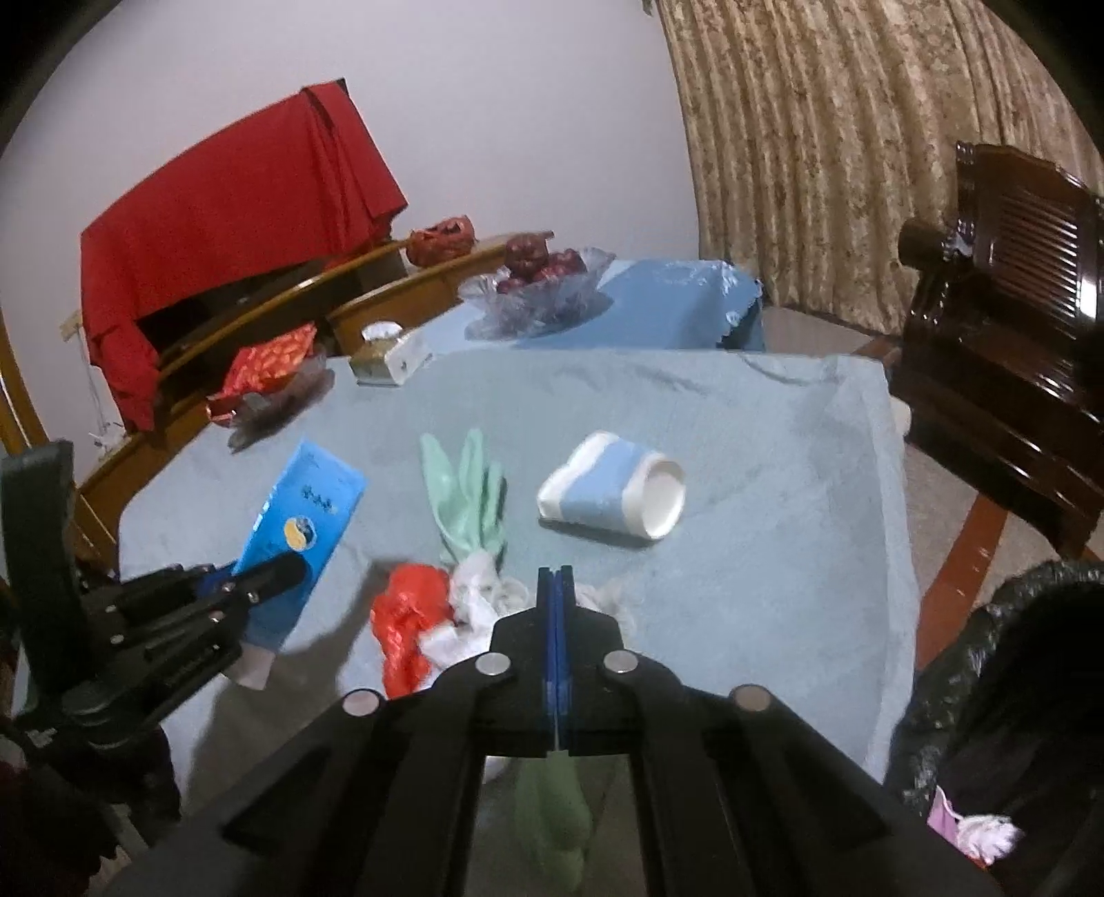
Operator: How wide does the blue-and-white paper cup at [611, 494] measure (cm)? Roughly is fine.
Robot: 9 cm
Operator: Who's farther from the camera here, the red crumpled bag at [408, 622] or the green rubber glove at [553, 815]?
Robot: the red crumpled bag
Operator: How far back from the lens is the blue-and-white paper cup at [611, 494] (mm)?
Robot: 241 mm
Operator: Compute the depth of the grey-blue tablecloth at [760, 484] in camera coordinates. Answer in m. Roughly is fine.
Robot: 0.27 m
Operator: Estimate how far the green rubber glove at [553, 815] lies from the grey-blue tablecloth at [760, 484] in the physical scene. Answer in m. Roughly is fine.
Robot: 0.24 m
